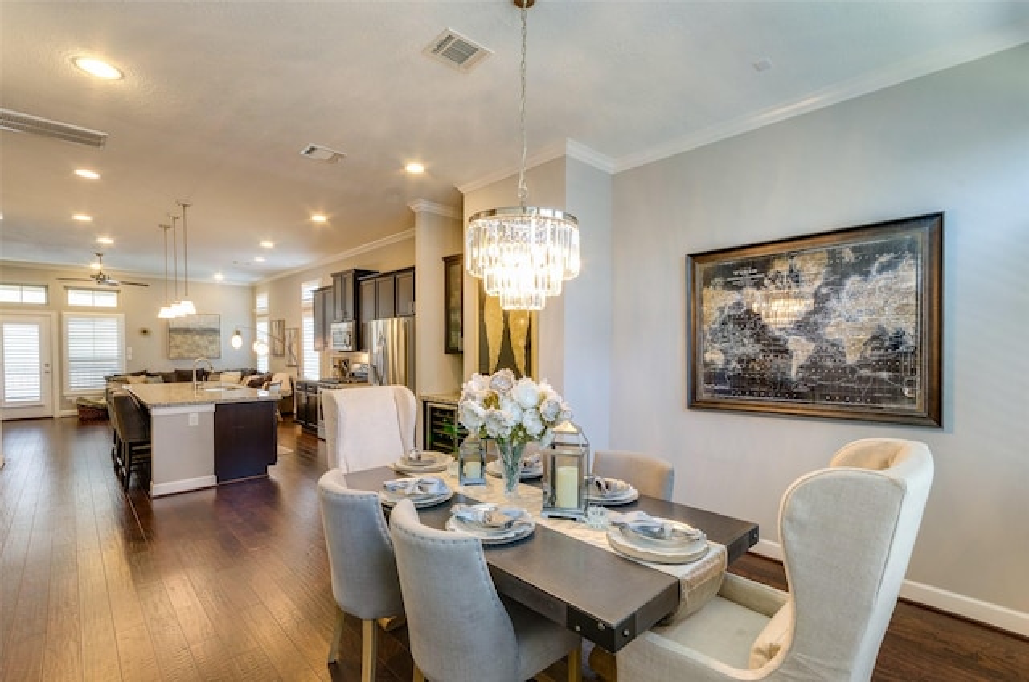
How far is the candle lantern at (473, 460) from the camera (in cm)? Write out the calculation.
Endpoints: (471, 433), (472, 486)
True span ≈ 25.0 cm
Span in pixels = √((472 - 471)² + (486 - 433)²) = 53 px
Focal length ≈ 470 px
Distance from the camera = focal length · true span / span in pixels = 470 · 25.0 / 53 = 221.7 cm
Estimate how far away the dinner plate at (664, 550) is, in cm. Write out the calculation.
Endpoints: (608, 541), (708, 548)
True span ≈ 31.9 cm
Span in pixels = √((708 - 608)² + (548 - 541)²) = 100 px
Distance from the camera = focal length · true span / span in pixels = 470 · 31.9 / 100 = 149.9 cm
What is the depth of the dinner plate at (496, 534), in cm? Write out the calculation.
Endpoints: (445, 527), (535, 531)
True span ≈ 30.9 cm
Span in pixels = √((535 - 445)² + (531 - 527)²) = 90 px
Distance from the camera = focal length · true span / span in pixels = 470 · 30.9 / 90 = 161.4 cm
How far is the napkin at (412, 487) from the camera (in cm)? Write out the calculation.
Endpoints: (382, 487), (447, 486)
True span ≈ 28.5 cm
Span in pixels = √((447 - 382)² + (487 - 486)²) = 65 px
Distance from the camera = focal length · true span / span in pixels = 470 · 28.5 / 65 = 206.1 cm
